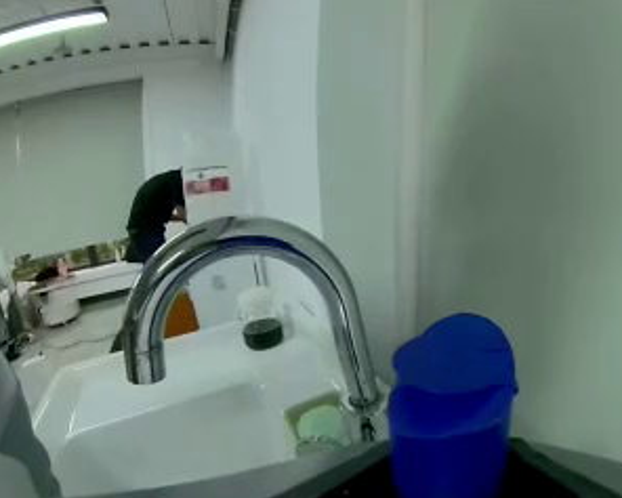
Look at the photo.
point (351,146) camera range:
45.9 centimeters.
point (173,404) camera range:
49.8 centimeters.
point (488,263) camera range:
34.4 centimeters.
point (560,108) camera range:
22.7 centimeters.
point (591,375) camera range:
20.5 centimeters.
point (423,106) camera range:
45.0 centimeters.
